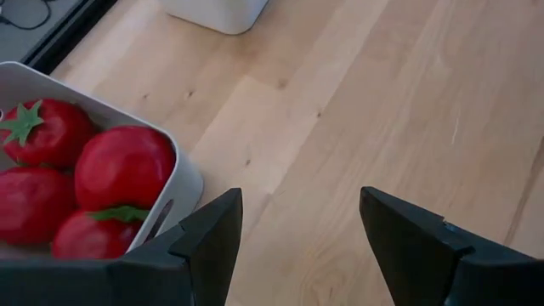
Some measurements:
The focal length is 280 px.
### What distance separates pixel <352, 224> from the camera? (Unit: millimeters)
Somewhere near 241 millimeters.

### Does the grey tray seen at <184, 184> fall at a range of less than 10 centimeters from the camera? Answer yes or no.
no

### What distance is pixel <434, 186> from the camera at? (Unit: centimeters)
24.5 centimeters.

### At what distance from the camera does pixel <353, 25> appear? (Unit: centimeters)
Somewhere near 30.6 centimeters.

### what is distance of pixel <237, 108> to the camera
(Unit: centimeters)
It's about 28.5 centimeters away.

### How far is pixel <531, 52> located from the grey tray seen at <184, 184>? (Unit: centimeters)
About 36.1 centimeters.

